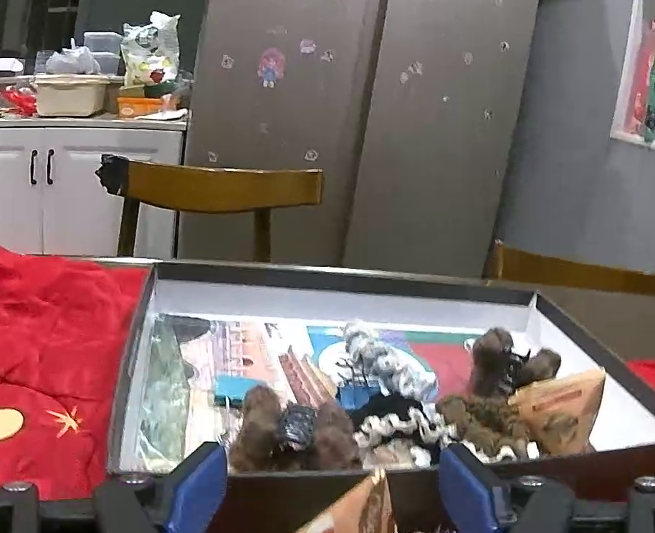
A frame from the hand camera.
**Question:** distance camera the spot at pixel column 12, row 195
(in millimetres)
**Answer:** Close to 1505 mm.

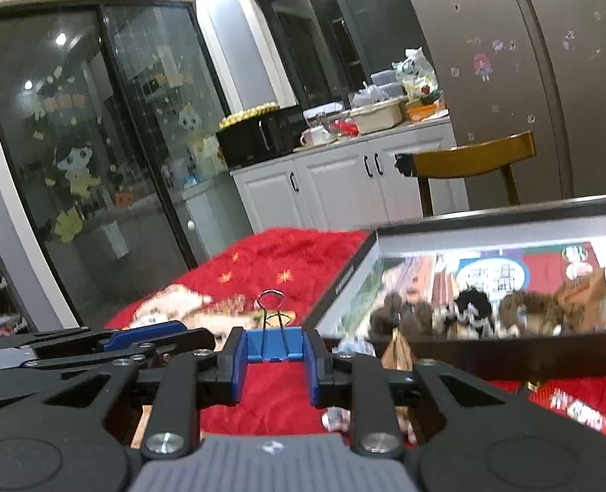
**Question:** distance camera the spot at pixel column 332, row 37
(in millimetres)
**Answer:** Close to 2049 mm.

